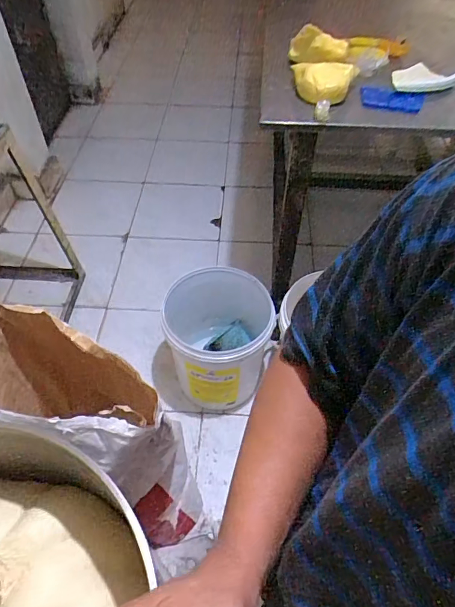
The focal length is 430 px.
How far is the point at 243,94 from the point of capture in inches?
103.28

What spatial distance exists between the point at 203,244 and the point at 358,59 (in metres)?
1.137

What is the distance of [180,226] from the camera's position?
2.028 m

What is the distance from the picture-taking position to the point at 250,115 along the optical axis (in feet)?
8.797

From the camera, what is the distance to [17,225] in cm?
208.8

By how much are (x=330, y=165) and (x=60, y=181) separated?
1.660 m

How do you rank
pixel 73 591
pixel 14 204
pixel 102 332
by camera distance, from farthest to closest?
pixel 14 204
pixel 102 332
pixel 73 591

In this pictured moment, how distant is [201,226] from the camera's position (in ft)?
6.617

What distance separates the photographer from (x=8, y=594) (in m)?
0.519

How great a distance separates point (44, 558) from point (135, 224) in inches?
61.70

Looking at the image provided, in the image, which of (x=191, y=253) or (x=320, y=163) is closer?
(x=320, y=163)

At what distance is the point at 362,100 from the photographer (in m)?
0.869

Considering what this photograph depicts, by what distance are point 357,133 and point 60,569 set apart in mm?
898

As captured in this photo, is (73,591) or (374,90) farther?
(374,90)

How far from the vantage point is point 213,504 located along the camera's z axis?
1.258 meters

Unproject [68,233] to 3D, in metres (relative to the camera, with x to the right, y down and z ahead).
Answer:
(-0.722, -0.316, 1.967)

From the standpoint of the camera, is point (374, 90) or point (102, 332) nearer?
point (374, 90)

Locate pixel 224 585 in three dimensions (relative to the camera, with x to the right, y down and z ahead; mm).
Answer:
(-2, 172, 264)

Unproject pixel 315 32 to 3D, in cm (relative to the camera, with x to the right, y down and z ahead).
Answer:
(18.0, -55.5, 88.5)

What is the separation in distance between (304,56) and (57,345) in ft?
2.605

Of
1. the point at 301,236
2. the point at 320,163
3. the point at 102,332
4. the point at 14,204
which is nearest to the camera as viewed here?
the point at 320,163

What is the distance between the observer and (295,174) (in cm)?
103.7

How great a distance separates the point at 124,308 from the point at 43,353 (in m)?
0.801
